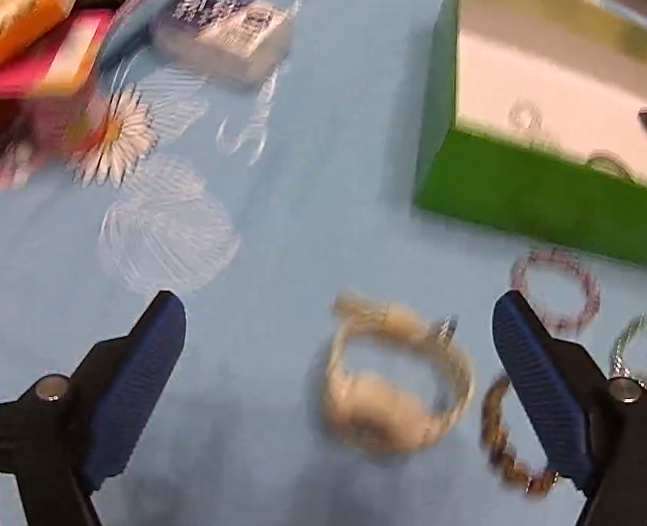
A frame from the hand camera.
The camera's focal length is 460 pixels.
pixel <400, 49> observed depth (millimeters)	327
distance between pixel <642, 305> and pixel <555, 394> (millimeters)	225
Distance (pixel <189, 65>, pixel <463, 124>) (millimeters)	195
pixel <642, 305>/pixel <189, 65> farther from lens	pixel <189, 65>
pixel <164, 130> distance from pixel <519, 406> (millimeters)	252
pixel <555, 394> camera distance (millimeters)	82
